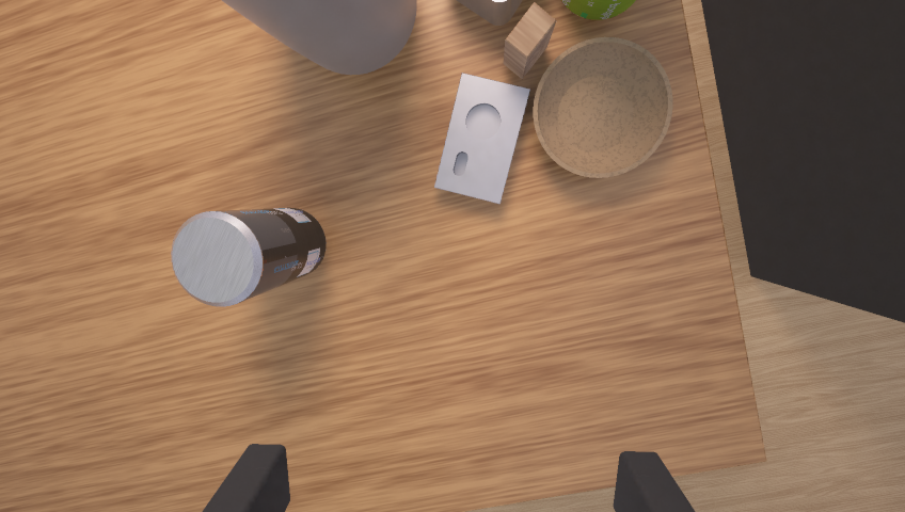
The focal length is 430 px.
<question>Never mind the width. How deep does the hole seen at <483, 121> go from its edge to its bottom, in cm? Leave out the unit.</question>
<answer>0.6</answer>
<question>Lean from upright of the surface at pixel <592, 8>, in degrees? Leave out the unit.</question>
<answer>0</answer>
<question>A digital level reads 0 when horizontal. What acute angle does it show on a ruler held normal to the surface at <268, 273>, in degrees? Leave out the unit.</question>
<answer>0</answer>
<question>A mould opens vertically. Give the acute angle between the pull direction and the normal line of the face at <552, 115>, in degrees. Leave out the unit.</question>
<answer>38</answer>
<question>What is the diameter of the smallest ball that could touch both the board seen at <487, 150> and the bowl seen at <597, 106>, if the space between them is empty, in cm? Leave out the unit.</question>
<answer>0.8</answer>
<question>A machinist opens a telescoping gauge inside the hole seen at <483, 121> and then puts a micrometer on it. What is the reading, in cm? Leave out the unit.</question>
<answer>2.9</answer>
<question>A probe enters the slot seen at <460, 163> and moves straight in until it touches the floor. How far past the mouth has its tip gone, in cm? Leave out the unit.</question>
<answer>1.1</answer>
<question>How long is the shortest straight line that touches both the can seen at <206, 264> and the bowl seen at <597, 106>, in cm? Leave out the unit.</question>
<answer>20.8</answer>
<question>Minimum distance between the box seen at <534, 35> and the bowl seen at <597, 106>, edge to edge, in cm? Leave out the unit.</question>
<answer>1.4</answer>
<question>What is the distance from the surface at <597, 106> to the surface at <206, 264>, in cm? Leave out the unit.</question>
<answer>32.6</answer>
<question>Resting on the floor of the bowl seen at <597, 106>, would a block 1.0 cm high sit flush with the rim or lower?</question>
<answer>Yes.</answer>
